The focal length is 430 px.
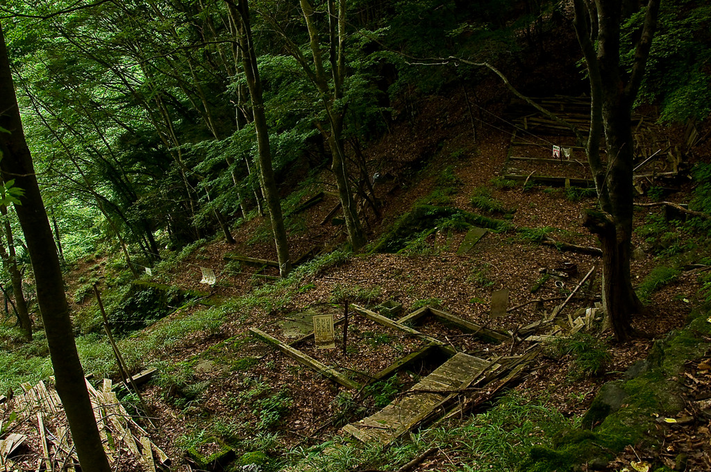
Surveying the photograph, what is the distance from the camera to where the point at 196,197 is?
696 inches

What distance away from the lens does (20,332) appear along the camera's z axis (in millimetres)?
14602

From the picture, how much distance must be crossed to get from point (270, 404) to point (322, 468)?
2147 mm

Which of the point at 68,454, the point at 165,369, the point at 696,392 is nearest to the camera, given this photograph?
the point at 696,392

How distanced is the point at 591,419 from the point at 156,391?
20.2ft

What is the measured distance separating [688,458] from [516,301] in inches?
208

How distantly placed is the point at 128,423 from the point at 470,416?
452cm

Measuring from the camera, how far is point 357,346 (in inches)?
281

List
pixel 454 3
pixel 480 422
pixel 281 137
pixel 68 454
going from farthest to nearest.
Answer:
pixel 454 3 > pixel 281 137 > pixel 68 454 > pixel 480 422

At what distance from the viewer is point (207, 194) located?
15.1m

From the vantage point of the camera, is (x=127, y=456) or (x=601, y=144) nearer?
(x=127, y=456)

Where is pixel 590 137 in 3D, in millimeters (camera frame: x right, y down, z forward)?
(2663, -1113, 4910)

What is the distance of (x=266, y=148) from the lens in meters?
11.4

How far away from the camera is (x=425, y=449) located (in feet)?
12.9

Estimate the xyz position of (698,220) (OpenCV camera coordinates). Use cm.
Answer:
(636, -29, 802)

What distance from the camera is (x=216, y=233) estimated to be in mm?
18547

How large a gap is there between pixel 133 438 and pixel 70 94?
12473 mm

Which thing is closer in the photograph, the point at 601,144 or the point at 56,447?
the point at 56,447

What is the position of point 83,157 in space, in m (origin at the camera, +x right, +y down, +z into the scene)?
(-9.93, -2.88, 15.84)

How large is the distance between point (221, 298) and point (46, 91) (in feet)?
26.6

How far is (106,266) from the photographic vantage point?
2191cm

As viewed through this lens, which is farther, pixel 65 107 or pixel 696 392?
pixel 65 107

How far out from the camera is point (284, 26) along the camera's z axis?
15.5 metres
